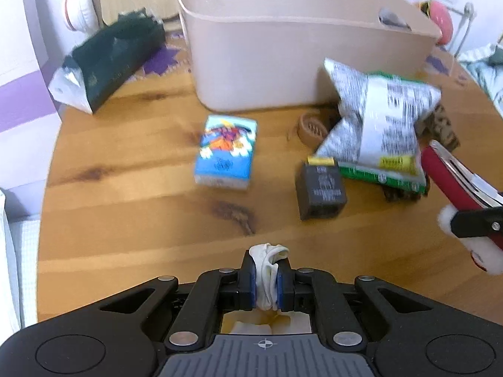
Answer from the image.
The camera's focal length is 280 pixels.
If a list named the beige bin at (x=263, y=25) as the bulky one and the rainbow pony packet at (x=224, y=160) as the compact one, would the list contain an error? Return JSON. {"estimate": "no"}
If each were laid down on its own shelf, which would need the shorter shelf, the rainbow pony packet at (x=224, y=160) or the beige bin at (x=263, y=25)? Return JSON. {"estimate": "the rainbow pony packet"}
